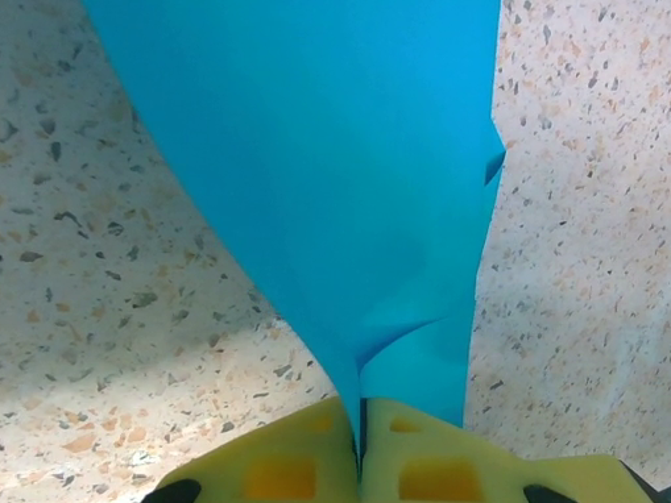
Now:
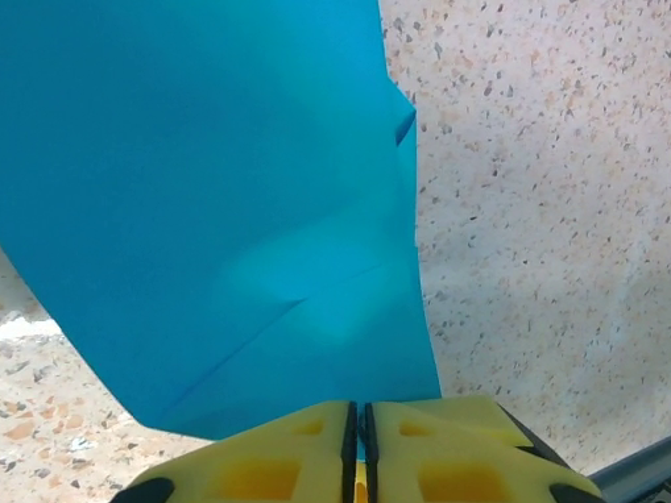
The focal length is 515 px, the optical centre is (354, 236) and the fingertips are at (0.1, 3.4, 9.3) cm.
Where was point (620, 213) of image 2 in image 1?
out of view
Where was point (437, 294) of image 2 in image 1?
[518, 304]
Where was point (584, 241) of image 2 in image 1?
[670, 251]
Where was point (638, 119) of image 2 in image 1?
out of view
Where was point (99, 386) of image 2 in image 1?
[165, 397]
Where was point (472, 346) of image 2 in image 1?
[547, 361]
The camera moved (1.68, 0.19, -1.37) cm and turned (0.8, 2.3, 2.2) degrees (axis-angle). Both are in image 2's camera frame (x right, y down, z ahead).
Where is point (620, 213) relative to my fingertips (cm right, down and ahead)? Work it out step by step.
In image 1: out of view, so can't triangulate
Depth ≈ 21.7 cm
Right of the camera = (x - centre x) * depth / focal length = (620 - 354) * 21.7 / 515 = 11.2 cm
Down from the camera = (y - centre y) * depth / focal length = (213 - 236) * 21.7 / 515 = -1.0 cm
Offset = (right, down, depth) - fingertips = (11.2, -1.0, 21.7) - (0.1, 3.4, 9.3) = (11.1, -4.4, 12.4) cm
Would the fingertips close on that exact spot? no
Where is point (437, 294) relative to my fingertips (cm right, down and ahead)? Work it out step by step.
In image 1: (518, 304)
Lens distortion: small
Without the rotation = (518, 304) rotated by (-0.8, -2.3, -2.2) degrees = (498, 305)
Shift in x = 498 - 437 = 61 px
Pixels from centre = 498 - 354 = 144 px
Depth = (focal length * move right - pixels from centre * move ahead) / shift = (515 * 1.68 - 144 * (-1.37)) / 61 = (865.2 - (-197.28)) / 61 = 1062.48 / 61 = 17.4 cm
Right of the camera = (x - centre x) * depth / focal length = (437 - 354) * 17.4 / 515 = 2.8 cm
Down from the camera = (y - centre y) * depth / focal length = (294 - 236) * 17.4 / 515 = 2.0 cm
Offset = (right, down, depth) - fingertips = (2.8, 2.0, 17.4) - (0.1, 3.4, 9.3) = (2.7, -1.4, 8.1) cm
Would the fingertips close on that exact spot? no
